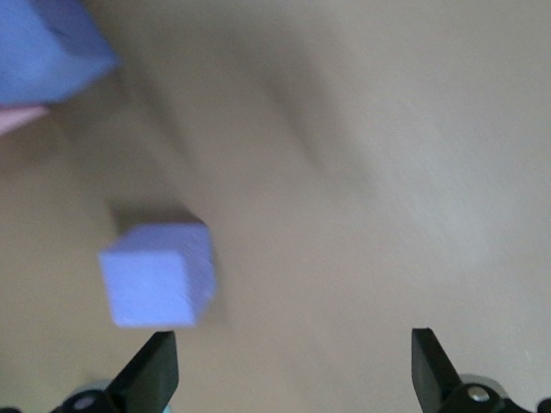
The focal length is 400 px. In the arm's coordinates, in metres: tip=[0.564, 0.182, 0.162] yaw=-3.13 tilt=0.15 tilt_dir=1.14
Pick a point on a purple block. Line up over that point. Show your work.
Purple block: at (159, 279)
Spot straight below the gripper: (318, 211)
Gap right in the image ≈ -0.110 m
Gap up in the image ≈ -0.033 m
Image right, in the arm's axes = (cos(yaw), sin(yaw)) = (cos(-3.13), sin(-3.13)) = (-1.000, -0.012)
Image up, in the arm's axes = (-sin(yaw), cos(yaw)) = (0.012, -1.000)
Move = gap right · image right + gap up · image up = -0.110 · (-1.000, -0.012) + (-0.033) · (0.012, -1.000) = (0.110, 0.034) m
Target = tip + move = (0.564, 0.182) + (0.110, 0.034) = (0.674, 0.216) m
Distance to move = √(0.110² + 0.034²) = 0.115 m
Lined up already (within 0.02 m)? 0.115 ≥ 0.02, so no
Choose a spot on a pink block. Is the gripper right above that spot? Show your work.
Pink block: at (3, 120)
Spot straight below the gripper: (318, 211)
Gap right in the image ≈ -0.229 m
Gap up in the image ≈ 0.077 m
Image right, in the arm's axes = (cos(yaw), sin(yaw)) = (cos(-3.13), sin(-3.13)) = (-1.000, -0.012)
Image up, in the arm's axes = (-sin(yaw), cos(yaw)) = (0.012, -1.000)
Move = gap right · image right + gap up · image up = -0.229 · (-1.000, -0.012) + 0.077 · (0.012, -1.000) = (0.230, -0.074) m
Target = tip + move = (0.564, 0.182) + (0.230, -0.074) = (0.794, 0.108) m
Distance to move = √(0.230² + (-0.074)²) = 0.242 m
Lined up (within 0.02 m)? 0.242 ≥ 0.02, so no
